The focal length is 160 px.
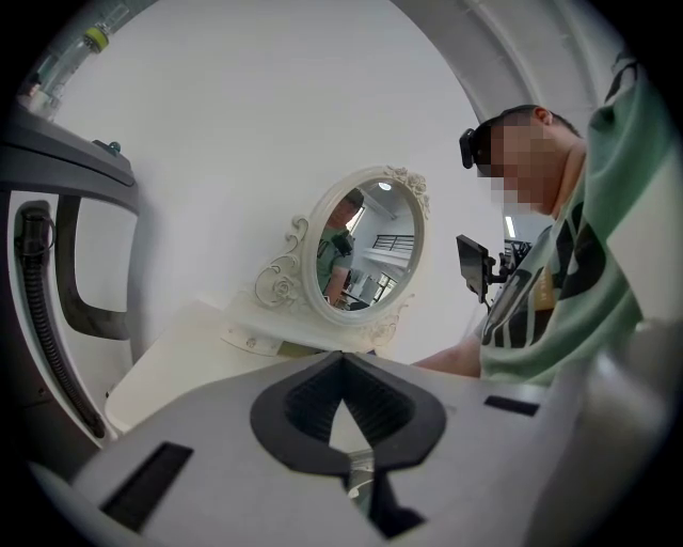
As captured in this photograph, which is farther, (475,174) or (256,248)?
(475,174)

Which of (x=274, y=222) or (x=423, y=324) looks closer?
(x=274, y=222)

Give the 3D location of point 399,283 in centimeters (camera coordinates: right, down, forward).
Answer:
(27.1, 5.0, 72.9)

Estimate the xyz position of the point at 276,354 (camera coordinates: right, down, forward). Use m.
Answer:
(-0.204, 0.255, 0.455)

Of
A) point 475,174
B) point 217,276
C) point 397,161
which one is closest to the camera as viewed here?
point 217,276

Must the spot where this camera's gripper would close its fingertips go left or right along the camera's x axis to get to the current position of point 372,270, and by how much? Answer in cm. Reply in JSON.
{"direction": "right", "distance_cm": 12.3}

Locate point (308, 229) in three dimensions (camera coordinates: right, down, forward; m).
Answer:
(-0.104, -0.139, 0.492)

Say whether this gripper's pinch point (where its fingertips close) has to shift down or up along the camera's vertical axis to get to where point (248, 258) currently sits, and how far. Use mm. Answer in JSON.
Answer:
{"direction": "up", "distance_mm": 102}

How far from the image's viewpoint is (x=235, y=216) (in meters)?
0.431

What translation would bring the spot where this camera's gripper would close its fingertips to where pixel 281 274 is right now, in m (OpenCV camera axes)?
(-0.202, -0.050, 0.387)

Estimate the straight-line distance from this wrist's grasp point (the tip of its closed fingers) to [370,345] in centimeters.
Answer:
67.8

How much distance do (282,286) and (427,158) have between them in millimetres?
847

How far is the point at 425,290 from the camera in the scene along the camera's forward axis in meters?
0.769

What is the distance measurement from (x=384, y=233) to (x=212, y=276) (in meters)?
0.659

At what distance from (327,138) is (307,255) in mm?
422

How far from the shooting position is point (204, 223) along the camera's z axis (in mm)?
399

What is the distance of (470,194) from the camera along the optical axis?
800 millimetres

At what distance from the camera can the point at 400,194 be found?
0.639 meters

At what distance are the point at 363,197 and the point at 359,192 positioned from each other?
2.7cm

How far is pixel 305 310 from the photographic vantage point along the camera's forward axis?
0.557 metres

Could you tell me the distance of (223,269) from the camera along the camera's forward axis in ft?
1.474

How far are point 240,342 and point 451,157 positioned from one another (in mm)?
1260

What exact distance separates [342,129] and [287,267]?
534 millimetres

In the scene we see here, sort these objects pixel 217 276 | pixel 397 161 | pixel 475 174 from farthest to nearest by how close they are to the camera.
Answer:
1. pixel 475 174
2. pixel 397 161
3. pixel 217 276

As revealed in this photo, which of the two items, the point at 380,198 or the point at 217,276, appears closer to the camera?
the point at 217,276

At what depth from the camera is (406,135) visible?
1.822ft

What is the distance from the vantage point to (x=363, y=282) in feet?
2.167
